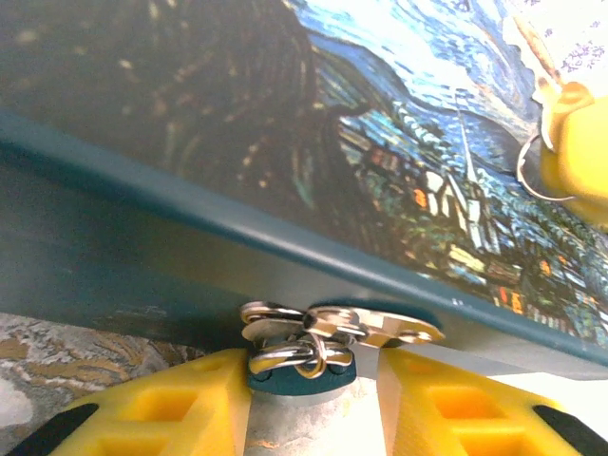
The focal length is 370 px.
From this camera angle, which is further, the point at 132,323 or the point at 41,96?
the point at 132,323

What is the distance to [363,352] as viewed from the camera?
92mm

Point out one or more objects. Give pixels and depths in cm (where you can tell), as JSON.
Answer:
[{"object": "thin wire ring", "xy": [534, 176]}, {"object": "padlock", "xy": [284, 377], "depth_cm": 8.2}]

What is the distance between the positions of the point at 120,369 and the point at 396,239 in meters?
0.076

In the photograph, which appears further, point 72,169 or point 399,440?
point 399,440

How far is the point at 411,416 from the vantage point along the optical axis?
2.50 inches

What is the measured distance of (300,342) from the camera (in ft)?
0.249

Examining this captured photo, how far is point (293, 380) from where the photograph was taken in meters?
0.082

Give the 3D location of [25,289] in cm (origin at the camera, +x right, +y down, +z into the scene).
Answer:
(-5.0, 1.1, 6.4)

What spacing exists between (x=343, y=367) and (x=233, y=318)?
1.08 inches

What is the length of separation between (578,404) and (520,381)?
0.061 m

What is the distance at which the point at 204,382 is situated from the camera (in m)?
0.071

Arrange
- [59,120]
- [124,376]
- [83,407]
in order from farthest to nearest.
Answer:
[124,376]
[83,407]
[59,120]

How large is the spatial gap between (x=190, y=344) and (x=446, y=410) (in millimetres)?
61

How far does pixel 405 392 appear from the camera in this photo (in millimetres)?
68

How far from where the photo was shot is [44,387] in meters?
0.079

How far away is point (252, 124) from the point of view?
0.039 metres

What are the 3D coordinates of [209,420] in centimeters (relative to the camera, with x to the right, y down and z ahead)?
(-1.6, 3.1, 6.0)
